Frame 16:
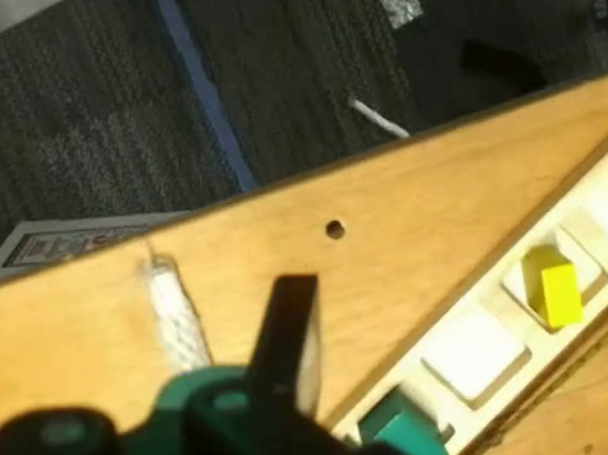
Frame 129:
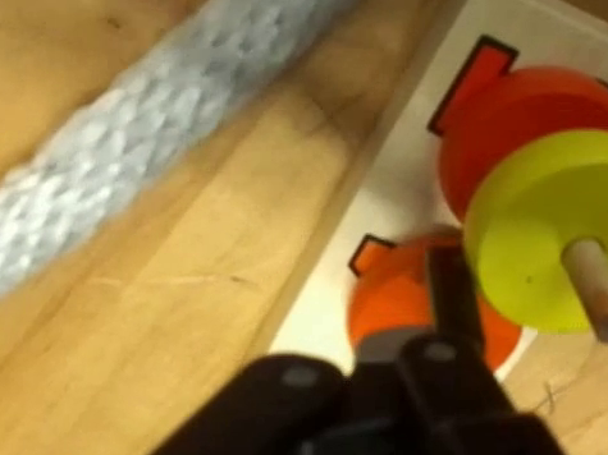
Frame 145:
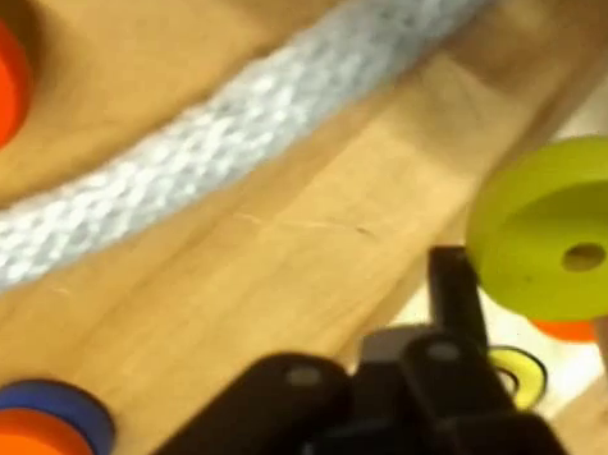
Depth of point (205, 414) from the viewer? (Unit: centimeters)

roughly 11.4 centimetres

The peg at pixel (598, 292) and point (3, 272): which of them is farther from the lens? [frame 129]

point (3, 272)

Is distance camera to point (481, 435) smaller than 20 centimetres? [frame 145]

yes

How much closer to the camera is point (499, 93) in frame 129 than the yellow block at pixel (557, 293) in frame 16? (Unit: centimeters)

24.9 centimetres

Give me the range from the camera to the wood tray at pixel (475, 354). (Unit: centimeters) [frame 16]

roughly 44.1 centimetres

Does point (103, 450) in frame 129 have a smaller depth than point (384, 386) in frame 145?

no

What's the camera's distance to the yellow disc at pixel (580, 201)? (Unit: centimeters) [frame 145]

roughly 14.4 centimetres

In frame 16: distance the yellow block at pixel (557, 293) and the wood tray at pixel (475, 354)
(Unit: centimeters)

roughly 5.4 centimetres

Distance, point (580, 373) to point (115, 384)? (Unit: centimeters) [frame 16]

roughly 21.9 centimetres

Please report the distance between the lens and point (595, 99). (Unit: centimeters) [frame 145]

roughly 19.7 centimetres

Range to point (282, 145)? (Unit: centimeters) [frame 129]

roughly 18.9 centimetres

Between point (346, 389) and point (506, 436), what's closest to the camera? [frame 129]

point (506, 436)

